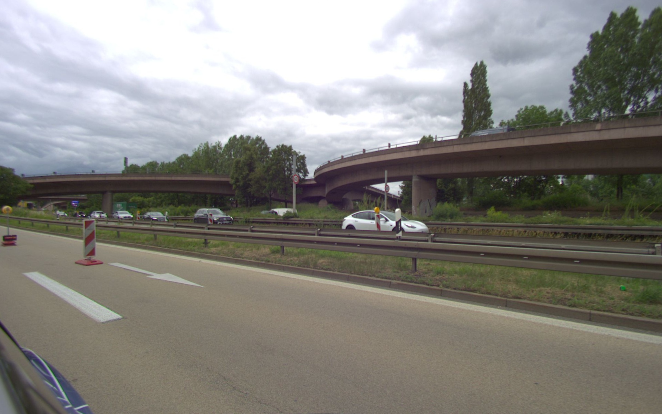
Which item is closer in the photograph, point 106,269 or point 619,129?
point 106,269

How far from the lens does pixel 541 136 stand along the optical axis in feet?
83.9

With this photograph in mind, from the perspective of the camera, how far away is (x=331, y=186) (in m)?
60.9

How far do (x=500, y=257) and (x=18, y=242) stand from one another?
21893 mm

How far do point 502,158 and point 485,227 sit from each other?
16.7m

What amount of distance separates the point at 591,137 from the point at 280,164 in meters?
41.2

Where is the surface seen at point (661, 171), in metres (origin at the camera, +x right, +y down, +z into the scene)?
(23.69, -2.37, 24.31)

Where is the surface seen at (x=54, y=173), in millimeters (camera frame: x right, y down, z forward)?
(-53629, -6171, 67987)

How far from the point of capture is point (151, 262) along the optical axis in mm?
10097

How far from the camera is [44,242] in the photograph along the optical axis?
17523mm

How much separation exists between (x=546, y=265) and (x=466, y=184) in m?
46.3

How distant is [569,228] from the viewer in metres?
14.0

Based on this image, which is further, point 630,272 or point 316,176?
point 316,176

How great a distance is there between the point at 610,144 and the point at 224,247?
26682 mm

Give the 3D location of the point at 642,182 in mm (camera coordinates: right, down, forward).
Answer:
(32922, -2373, 35821)

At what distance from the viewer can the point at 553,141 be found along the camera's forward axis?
984 inches

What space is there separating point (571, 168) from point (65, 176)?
80.0m

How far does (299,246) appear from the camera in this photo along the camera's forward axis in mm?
8810

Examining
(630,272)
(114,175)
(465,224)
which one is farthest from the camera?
(114,175)

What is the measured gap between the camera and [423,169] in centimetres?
3691

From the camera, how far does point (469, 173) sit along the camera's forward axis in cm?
3267

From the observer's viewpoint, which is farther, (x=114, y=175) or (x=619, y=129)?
(x=114, y=175)

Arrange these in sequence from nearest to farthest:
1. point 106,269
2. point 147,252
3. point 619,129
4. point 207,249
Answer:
point 106,269 < point 207,249 < point 147,252 < point 619,129
